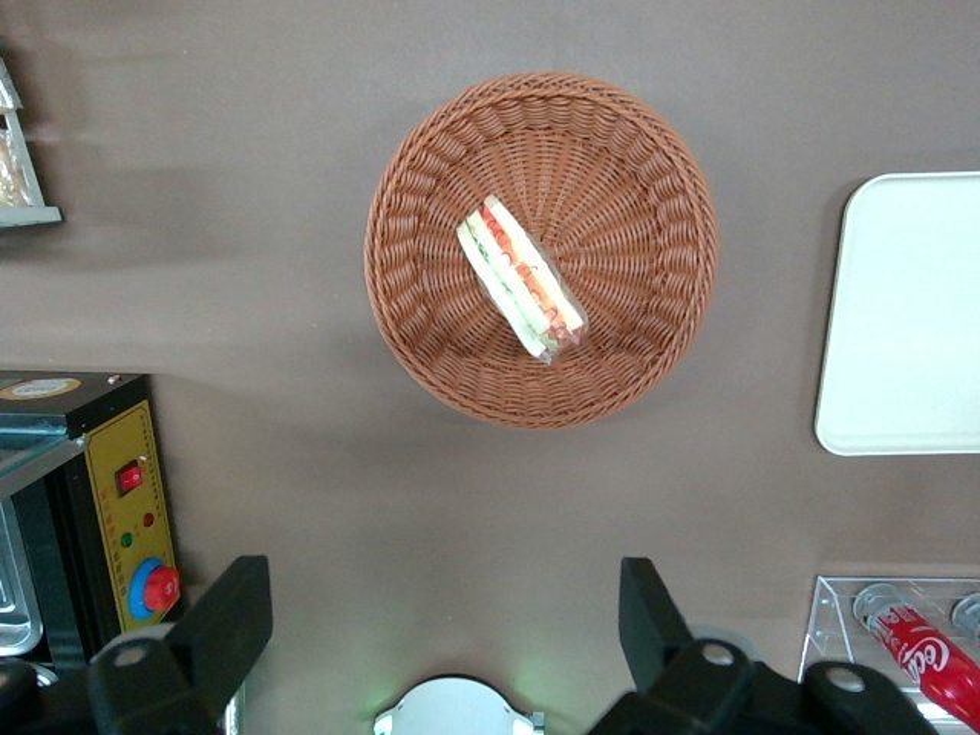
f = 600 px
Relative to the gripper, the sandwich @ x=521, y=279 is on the right.
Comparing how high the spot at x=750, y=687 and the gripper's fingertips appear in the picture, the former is lower.
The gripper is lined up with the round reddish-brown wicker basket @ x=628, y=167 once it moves 13 cm to the right and 17 cm up.
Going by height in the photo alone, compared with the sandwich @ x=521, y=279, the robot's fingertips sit lower.
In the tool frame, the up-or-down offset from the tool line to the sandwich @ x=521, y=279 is 8 cm up.
